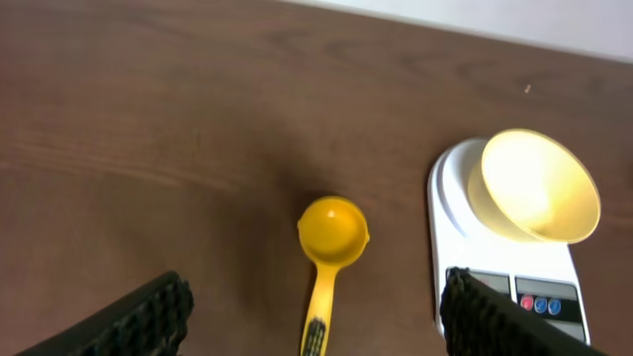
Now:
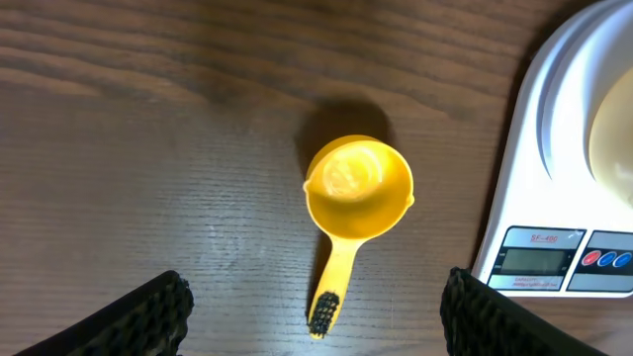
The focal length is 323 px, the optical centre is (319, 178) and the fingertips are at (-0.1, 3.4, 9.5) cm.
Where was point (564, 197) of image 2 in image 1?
[479, 248]
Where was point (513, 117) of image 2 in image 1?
[428, 204]
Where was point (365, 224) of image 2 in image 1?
[340, 258]
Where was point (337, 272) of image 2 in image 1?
[322, 298]
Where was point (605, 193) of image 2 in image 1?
[503, 239]
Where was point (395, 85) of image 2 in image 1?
[351, 186]
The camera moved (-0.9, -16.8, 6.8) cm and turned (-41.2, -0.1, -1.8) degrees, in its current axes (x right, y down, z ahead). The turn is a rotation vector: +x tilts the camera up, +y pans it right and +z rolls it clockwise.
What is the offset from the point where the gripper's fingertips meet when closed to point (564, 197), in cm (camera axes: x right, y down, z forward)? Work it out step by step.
In image 1: (479, 248)
Lens distortion: small
With the camera's turn undone = (479, 248) rotated by (41.2, 0.1, 1.8) degrees = (499, 5)
Shift in y = 5 − 197 = -192 px
Pixels from centre = 5 − 178 = -173 px
Depth = (focal length × move down − pixels from centre × move ahead) ÷ shift = (323 × (-16.8) − (-173) × 6.8) ÷ (-192) = (-5426.4 − (-1176.4)) ÷ (-192) = -4250 ÷ (-192) = 22.1 cm
Right of the camera ≈ 17.0 cm
Down from the camera ≈ 1.3 cm
From the fingertips = (right, down, depth) − fingertips = (17.0, 1.3, 22.1) − (-0.1, 3.4, 9.5) = (17.1, -2.1, 12.6) cm
Would the fingertips close on that exact spot? no
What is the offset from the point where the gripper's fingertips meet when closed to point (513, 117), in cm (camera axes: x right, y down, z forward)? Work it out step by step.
In image 1: (428, 204)
Lens distortion: small
With the camera's turn undone = (428, 204) rotated by (41.2, 0.1, 1.8) degrees = (458, -57)
Shift in y = -57 − 117 = -174 px
Pixels from centre = -57 − 178 = -235 px
Depth = (focal length × move down − pixels from centre × move ahead) ÷ shift = (323 × (-16.8) − (-235) × 6.8) ÷ (-174) = (-5426.4 − (-1598)) ÷ (-174) = -3828.4 ÷ (-174) = 22.0 cm
Right of the camera ≈ 13.4 cm
Down from the camera ≈ -4.2 cm
From the fingertips = (right, down, depth) − fingertips = (13.4, -4.2, 22.0) − (-0.1, 3.4, 9.5) = (13.5, -7.6, 12.5) cm
Would the fingertips close on that exact spot? no
